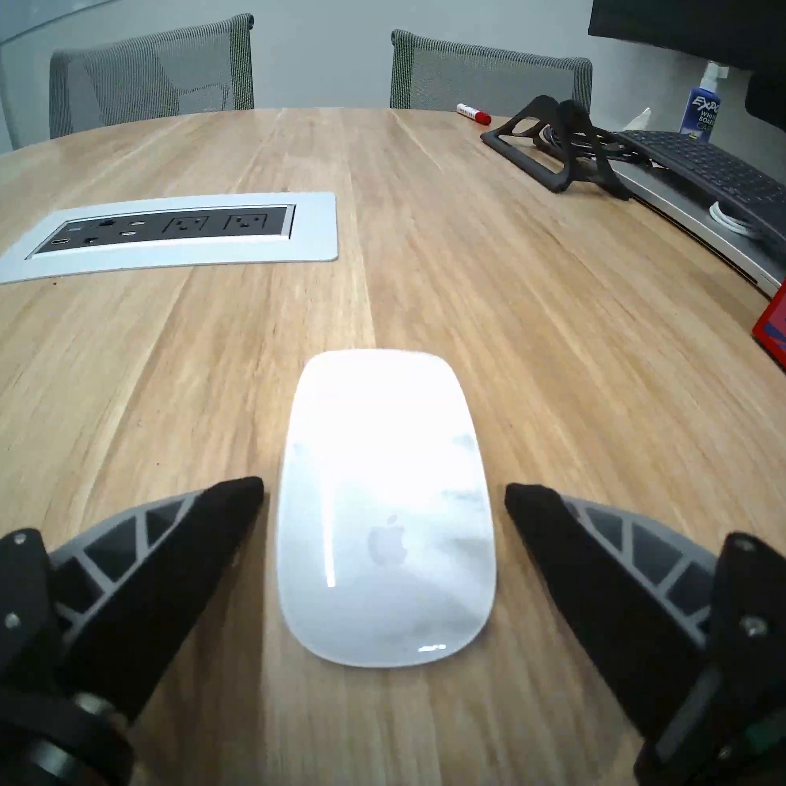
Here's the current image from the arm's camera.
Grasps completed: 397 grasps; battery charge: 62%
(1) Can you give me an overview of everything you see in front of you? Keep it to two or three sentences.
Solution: A white computer mouse with an apple logo sits on a wooden table between my two gripper fingers. Further back are a power outlet panel, a red and white marker, a black stand with cables, a dark keyboard and a blue EXPO bottle. Two mesh-backed chairs stand at the far side of the table.
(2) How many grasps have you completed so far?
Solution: 397 grasps
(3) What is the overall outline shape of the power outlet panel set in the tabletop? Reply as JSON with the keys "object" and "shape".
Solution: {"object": "power outlet panel", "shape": "rectangle"}
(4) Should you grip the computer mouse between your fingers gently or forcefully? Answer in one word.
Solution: Gently
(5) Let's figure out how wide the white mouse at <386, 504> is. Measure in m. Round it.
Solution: 0.06
